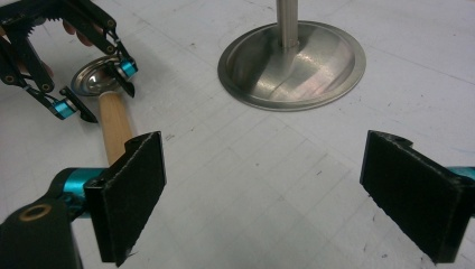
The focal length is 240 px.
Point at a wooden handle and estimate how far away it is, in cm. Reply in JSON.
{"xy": [115, 126], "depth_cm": 20.9}
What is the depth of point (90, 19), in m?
0.21
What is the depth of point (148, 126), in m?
0.23
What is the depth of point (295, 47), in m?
0.24
